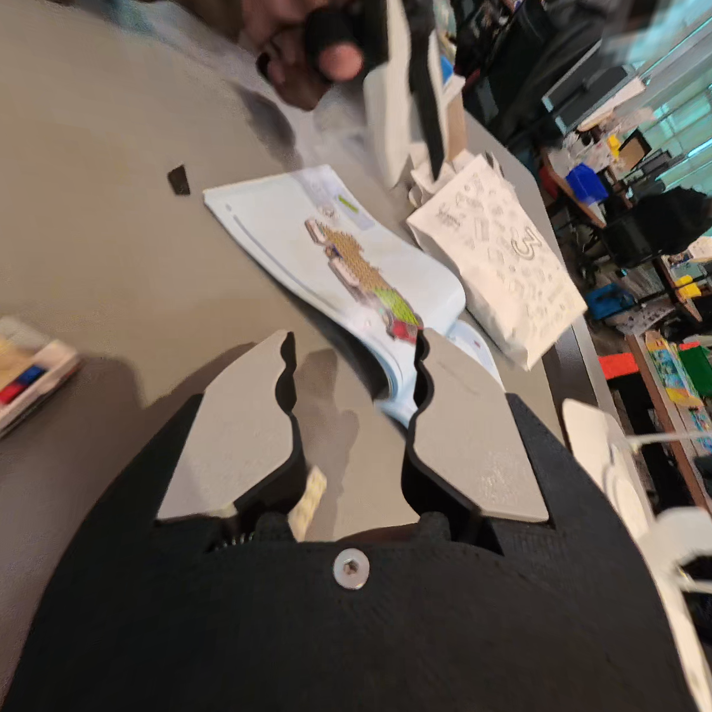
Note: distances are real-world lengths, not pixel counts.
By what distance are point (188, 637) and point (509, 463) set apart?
0.07m

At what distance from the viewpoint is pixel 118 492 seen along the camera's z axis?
66mm

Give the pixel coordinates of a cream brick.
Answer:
[308,500]

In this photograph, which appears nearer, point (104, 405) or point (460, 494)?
point (460, 494)

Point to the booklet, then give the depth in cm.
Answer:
(308, 242), 21.8 cm

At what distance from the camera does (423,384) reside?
0.330 feet

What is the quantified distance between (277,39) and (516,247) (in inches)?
10.16

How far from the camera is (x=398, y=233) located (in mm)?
298

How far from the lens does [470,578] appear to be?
1.93 inches

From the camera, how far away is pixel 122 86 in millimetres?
186

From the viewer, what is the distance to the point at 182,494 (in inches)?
2.58

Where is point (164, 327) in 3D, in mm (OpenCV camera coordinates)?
(-93, -15, 154)

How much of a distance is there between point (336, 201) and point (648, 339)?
1.75 meters

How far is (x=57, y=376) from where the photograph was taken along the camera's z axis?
0.11 metres

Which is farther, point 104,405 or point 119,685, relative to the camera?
point 104,405

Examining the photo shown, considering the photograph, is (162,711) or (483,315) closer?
(162,711)

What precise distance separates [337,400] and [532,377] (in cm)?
26.1

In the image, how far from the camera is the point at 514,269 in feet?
0.98

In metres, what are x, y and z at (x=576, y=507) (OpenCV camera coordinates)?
(0.044, 0.030, 0.062)
